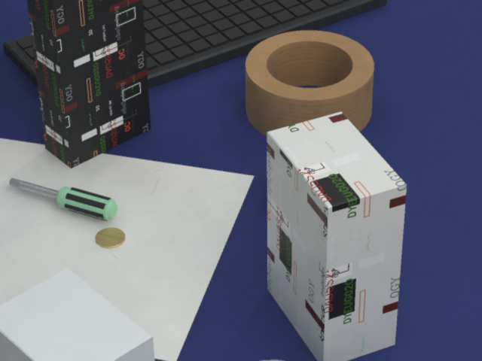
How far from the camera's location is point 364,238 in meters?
0.941

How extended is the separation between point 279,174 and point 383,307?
0.394ft

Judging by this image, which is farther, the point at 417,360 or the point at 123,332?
the point at 417,360

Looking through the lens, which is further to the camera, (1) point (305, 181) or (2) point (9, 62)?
(2) point (9, 62)

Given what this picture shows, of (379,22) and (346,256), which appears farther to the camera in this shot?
(379,22)

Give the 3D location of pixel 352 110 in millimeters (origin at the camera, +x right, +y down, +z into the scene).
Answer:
(96, -61, 1207)

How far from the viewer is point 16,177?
118.4 cm

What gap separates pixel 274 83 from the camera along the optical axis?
3.958ft

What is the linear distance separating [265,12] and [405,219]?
1.049 feet

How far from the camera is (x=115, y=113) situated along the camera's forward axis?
3.926 ft

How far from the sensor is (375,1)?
1.390m

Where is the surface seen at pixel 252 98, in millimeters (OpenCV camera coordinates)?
(10, -72, 1222)

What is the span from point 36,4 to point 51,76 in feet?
0.212

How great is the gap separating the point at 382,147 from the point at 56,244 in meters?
0.297

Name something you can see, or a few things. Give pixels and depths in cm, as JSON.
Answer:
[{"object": "box", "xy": [334, 237], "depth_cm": 92.8}]

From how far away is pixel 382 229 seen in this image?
944 mm

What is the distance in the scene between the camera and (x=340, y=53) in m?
1.254

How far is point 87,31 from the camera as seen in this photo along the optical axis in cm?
113.1
